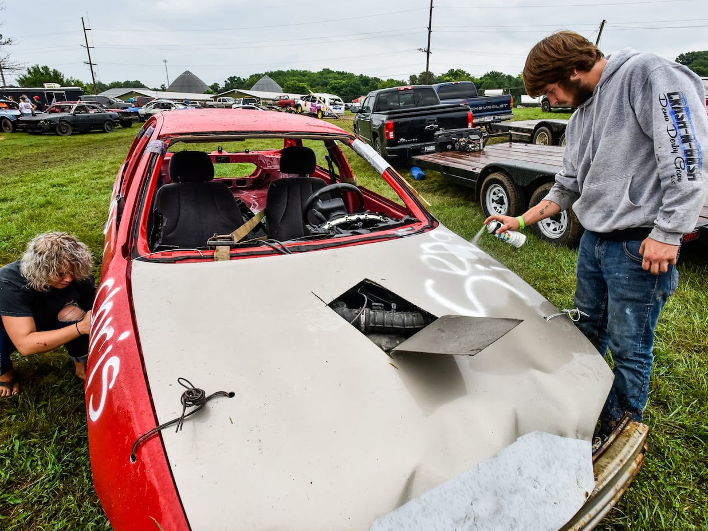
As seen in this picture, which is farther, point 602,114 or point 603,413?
point 603,413

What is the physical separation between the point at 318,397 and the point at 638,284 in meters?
1.34

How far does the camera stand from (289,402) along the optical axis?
128 centimetres

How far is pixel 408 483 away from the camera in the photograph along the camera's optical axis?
1.13 metres

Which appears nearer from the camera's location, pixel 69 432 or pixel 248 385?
pixel 248 385

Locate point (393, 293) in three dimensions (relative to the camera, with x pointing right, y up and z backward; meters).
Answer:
(0.17, -0.12, -1.82)

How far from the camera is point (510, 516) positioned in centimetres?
111

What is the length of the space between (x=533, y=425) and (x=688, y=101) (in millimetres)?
1191

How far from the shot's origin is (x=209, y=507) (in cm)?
105

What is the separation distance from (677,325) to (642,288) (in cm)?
171

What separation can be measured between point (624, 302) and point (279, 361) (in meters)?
1.41

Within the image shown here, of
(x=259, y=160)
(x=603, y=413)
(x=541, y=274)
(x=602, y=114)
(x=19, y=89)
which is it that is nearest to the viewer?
(x=602, y=114)

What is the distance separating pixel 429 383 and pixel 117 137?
19528 mm

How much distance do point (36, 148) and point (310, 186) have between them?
1528 centimetres

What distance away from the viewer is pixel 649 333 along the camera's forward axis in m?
1.71

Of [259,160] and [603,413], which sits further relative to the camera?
[259,160]

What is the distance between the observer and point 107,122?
1952 cm

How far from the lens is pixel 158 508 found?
42.2 inches

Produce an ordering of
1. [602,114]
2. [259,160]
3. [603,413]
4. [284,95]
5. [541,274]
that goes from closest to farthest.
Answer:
[602,114]
[603,413]
[541,274]
[259,160]
[284,95]

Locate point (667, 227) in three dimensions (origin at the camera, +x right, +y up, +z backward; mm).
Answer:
(1063, 129, -1388)

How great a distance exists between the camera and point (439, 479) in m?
1.15

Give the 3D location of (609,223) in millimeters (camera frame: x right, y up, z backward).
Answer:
(1022, 168, -1644)

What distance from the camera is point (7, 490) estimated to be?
1.96 meters
